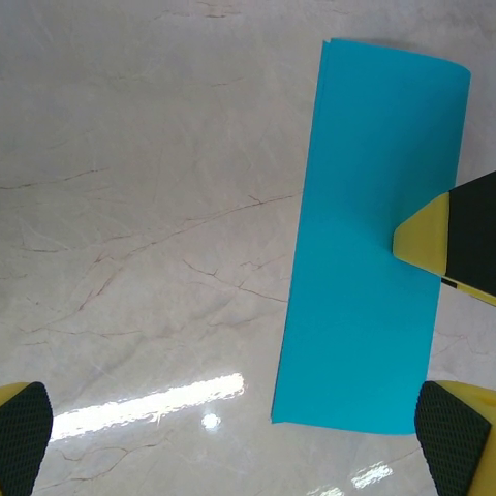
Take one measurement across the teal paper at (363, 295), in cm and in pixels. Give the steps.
Actual size: about 20.8 cm
Edge pixels: (345, 429), (398, 51)
Apparent size = sqrt((398 - 345)^2 + (429 - 51)^2) = 382 px
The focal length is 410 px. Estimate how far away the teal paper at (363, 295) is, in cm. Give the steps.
Distance from the camera = focal length * actual size / apparent size = 410 * 20.8 / 382 = 22.3 cm
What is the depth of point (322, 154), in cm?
20.2
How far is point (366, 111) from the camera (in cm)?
21.0
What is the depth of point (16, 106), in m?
0.13
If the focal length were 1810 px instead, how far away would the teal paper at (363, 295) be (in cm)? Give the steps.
Distance from the camera = focal length * actual size / apparent size = 1810 * 20.8 / 382 = 98.6 cm
